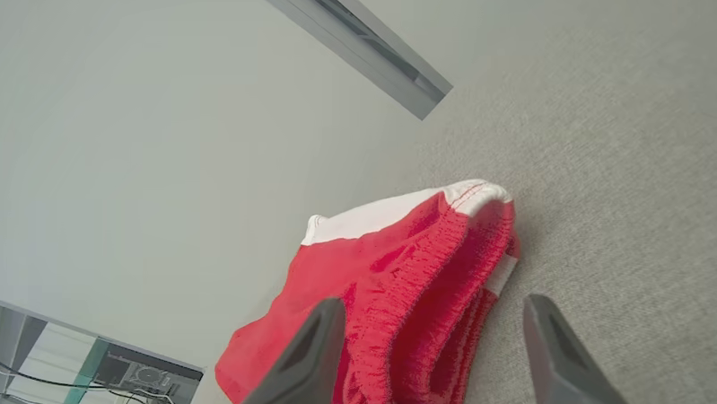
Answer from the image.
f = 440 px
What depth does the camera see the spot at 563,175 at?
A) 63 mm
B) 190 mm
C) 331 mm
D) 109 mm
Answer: B)
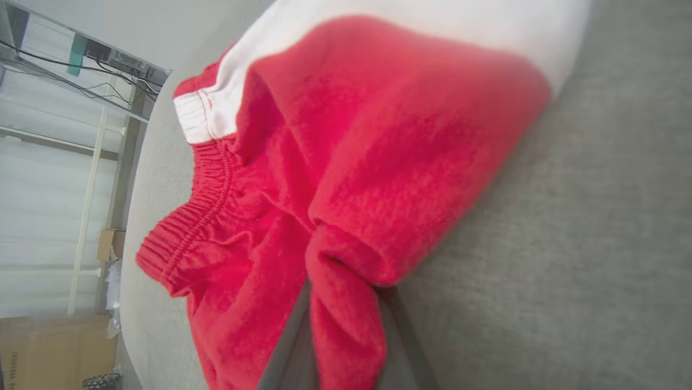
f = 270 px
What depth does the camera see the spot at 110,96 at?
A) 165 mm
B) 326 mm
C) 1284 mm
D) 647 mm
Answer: C)
